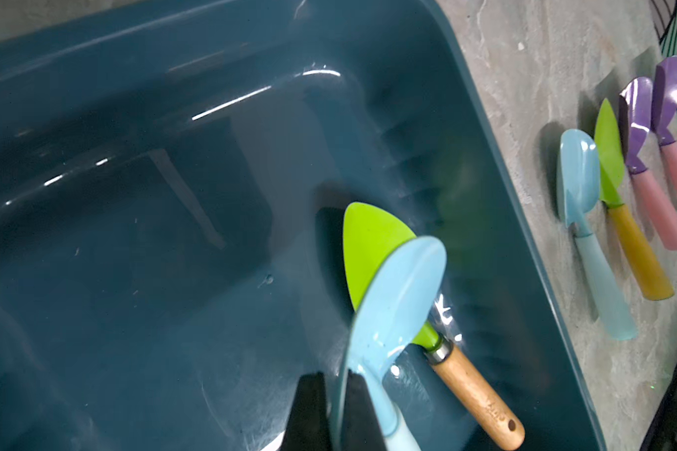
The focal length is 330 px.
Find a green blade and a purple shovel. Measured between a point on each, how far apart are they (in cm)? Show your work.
Green blade: at (607, 128), depth ≈ 35.4 cm
Purple shovel: at (637, 95), depth ≈ 37.3 cm
Offset in the image plane ≈ 6.3 cm
Depth offset = 37.3 − 35.4 = 1.9 cm
Straight-line distance = √(offset in the image plane² + depth offset²) = √(6.3² + 1.9²) = 6.6 cm
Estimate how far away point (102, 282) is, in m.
0.148
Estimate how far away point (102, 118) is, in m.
0.136
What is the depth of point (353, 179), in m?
0.206
